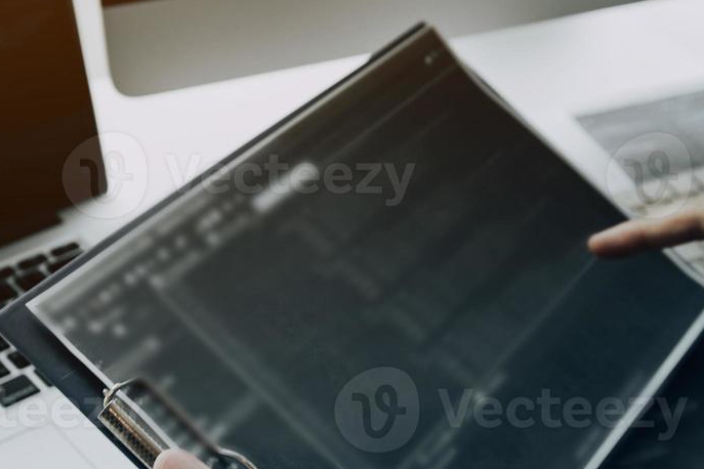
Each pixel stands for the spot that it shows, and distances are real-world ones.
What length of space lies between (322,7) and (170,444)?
355 millimetres

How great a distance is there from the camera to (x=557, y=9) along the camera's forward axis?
31.4 inches

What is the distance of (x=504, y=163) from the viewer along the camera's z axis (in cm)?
64

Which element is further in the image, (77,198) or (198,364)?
(77,198)

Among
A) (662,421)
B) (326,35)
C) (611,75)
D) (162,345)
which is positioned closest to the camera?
(162,345)

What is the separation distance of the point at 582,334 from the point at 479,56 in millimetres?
382

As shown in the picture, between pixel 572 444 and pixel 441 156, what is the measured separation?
0.18m

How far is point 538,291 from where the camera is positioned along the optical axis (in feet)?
1.96

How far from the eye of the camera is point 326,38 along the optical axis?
733mm

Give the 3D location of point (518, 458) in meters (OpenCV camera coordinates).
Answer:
(0.08, 0.11, 0.53)

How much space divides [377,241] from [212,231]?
0.09 m

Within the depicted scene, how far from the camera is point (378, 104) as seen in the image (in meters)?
0.62

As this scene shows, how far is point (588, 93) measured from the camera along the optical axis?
0.86 meters

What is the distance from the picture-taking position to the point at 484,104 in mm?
658

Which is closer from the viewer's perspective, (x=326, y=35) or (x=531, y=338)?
(x=531, y=338)

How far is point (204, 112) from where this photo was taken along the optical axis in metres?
0.87

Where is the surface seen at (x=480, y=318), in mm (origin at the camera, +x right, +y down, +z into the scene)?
(67, 44, 574)

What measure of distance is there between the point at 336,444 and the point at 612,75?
0.50m

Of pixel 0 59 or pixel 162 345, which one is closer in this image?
pixel 162 345

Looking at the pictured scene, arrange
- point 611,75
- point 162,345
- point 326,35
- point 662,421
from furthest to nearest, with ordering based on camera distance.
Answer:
1. point 611,75
2. point 326,35
3. point 662,421
4. point 162,345

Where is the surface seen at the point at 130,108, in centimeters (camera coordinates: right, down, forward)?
(-17, -10, 87)

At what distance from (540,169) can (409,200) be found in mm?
96

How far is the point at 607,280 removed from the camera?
615 mm
